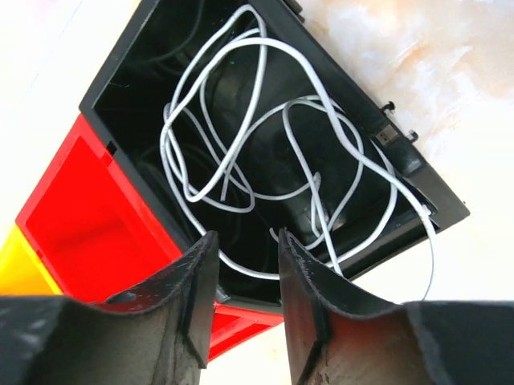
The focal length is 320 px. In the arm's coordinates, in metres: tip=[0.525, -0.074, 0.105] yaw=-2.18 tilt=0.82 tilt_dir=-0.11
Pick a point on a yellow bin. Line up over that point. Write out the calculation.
Yellow bin: at (24, 274)
Spot straight below the gripper: (301, 207)
Offset right in the image ≈ -0.255 m
Offset up in the image ≈ -0.083 m
Image right, in the arm's axes = (cos(yaw), sin(yaw)) = (cos(-2.18), sin(-2.18)) = (-0.572, -0.820)
Image up, in the arm's axes = (-sin(yaw), cos(yaw)) = (0.820, -0.572)
Move = offset right × image right + offset up × image up = -0.255 × (-0.572, -0.820) + (-0.083) × (0.820, -0.572) = (0.078, 0.257) m
Goal = tip + move = (0.525, -0.074) + (0.078, 0.257) = (0.603, 0.183) m
Distance to move = √(0.078² + 0.257²) = 0.269 m
Already lined up (within 0.02 m)? 0.269 ≥ 0.02, so no
